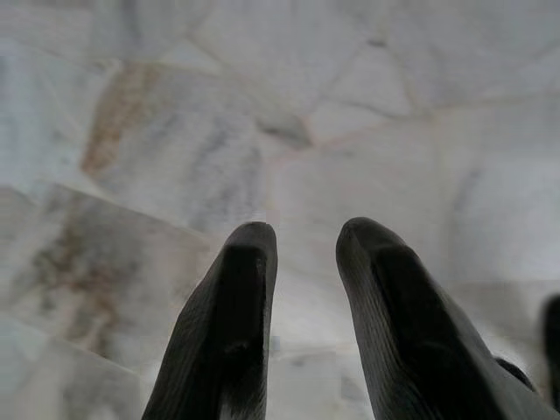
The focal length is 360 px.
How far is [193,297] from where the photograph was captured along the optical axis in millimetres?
79

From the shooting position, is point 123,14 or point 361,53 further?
point 123,14

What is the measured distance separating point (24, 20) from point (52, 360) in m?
0.839

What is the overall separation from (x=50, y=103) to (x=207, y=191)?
1.533 ft

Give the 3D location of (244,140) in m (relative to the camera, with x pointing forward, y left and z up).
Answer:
(0.762, 0.083, 0.150)

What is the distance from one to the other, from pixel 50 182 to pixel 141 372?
1.642 ft

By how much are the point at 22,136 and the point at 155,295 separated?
0.517 m

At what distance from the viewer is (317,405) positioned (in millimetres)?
677

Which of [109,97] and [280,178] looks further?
[109,97]

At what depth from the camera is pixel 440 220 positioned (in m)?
0.654

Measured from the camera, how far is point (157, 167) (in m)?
0.816

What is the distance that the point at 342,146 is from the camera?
695 millimetres

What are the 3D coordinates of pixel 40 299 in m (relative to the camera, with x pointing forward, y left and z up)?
(0.857, 0.583, -0.212)

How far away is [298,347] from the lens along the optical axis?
2.276 feet

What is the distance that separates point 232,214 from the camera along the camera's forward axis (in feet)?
2.473

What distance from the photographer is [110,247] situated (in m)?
0.834

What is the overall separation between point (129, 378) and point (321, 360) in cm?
45.8

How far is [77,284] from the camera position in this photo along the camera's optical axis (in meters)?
0.843

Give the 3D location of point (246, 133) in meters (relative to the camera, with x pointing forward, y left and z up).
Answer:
(0.763, 0.079, 0.166)

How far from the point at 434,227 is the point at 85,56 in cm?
87.8

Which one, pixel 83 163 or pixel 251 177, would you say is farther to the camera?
pixel 83 163
